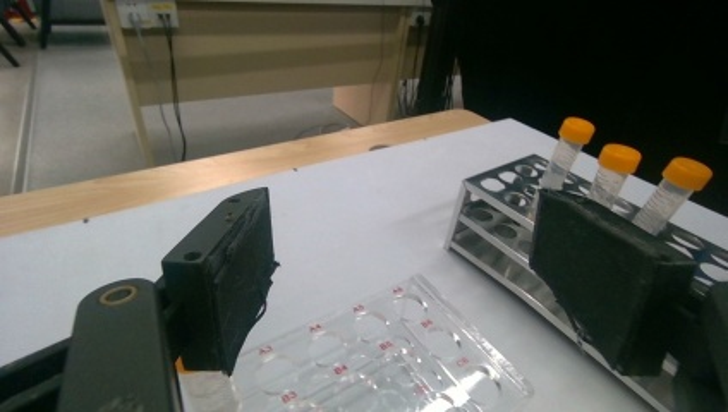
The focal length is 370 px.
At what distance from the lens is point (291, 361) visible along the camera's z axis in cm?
16.0

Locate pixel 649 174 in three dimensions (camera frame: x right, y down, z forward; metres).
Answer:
(0.747, -0.083, 0.966)

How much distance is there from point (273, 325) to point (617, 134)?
1104mm

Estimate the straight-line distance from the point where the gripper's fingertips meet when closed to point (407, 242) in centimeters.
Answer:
23.0

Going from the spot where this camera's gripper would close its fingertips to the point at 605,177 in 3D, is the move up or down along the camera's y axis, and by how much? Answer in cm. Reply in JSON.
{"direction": "up", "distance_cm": 2.0}

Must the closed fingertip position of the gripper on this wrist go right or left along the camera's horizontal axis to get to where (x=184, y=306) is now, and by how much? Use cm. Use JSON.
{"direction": "left", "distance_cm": 4.1}

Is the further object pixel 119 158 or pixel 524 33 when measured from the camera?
pixel 119 158

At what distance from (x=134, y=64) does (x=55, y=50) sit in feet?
7.815

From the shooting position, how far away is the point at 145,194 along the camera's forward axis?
38.7 cm

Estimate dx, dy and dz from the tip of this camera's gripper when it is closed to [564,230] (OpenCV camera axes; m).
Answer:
(0.040, 0.004, -0.020)

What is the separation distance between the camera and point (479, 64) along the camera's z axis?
1389 millimetres

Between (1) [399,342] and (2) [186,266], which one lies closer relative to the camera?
(2) [186,266]

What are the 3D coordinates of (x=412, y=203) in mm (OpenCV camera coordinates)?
(51, -3, 389)

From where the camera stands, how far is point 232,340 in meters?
0.072

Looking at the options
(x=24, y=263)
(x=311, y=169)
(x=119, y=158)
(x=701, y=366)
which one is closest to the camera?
(x=701, y=366)

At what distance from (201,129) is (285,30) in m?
0.805

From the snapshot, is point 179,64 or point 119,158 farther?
point 119,158

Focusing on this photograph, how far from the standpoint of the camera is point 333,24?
1.522 metres

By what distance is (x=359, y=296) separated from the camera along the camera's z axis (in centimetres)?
28.3

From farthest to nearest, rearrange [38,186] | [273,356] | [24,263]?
[38,186]
[24,263]
[273,356]

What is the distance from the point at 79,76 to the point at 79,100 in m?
0.473

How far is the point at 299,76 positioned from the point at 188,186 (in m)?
1.279

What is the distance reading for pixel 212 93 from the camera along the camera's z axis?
4.728ft

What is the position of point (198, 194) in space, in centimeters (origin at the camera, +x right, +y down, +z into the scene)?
(-16.2, -1.1, 36.5)

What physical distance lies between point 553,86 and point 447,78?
458 mm

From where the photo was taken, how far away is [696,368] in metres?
0.062

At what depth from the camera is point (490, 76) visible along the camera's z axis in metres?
1.363
